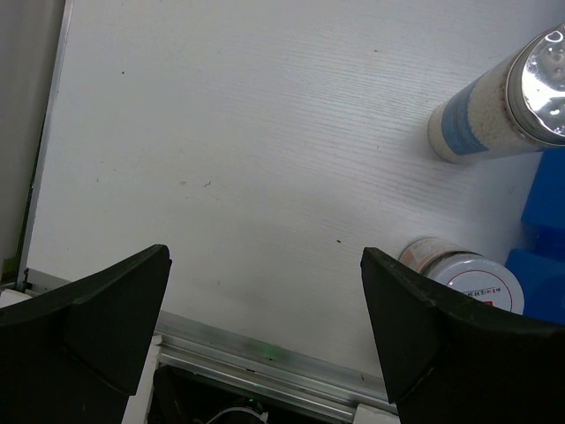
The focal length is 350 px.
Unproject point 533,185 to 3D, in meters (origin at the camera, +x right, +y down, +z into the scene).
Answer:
(0.224, -0.026, 0.298)

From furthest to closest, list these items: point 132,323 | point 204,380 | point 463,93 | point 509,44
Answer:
point 204,380 > point 509,44 > point 463,93 > point 132,323

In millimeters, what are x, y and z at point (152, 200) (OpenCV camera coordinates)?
(-126, -15, 352)

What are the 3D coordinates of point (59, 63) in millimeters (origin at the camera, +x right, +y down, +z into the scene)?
(-226, -159, 358)

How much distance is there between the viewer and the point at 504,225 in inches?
12.06

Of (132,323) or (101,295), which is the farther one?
(132,323)

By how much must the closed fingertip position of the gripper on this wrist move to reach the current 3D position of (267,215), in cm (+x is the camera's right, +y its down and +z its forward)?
(-0.2, -1.6, 18.6)

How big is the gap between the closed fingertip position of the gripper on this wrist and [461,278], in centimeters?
14.8

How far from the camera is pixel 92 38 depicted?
0.35m

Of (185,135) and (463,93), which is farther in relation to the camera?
(185,135)

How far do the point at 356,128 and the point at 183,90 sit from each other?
6.75 inches

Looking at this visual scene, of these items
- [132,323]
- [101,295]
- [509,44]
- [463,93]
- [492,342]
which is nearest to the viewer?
[492,342]

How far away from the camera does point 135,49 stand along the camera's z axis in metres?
0.34

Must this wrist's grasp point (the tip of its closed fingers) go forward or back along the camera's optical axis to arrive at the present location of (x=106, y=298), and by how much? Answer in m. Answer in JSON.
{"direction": "back", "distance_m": 0.052}

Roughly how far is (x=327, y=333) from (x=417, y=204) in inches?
5.86

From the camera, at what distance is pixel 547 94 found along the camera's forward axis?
16.1 centimetres

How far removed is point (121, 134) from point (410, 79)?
0.28 metres

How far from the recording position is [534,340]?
4.9 centimetres

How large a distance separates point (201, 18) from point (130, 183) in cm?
17.6

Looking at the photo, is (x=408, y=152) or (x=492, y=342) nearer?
(x=492, y=342)

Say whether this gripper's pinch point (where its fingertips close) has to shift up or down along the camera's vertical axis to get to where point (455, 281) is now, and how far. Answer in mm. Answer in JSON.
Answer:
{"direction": "down", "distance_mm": 26}

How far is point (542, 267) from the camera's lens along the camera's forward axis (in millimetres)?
256

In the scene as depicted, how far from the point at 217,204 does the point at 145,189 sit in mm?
78

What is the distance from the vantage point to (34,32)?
0.37 metres

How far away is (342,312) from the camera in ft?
1.09

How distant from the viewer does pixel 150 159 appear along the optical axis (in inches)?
13.74

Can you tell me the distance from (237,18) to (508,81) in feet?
0.81
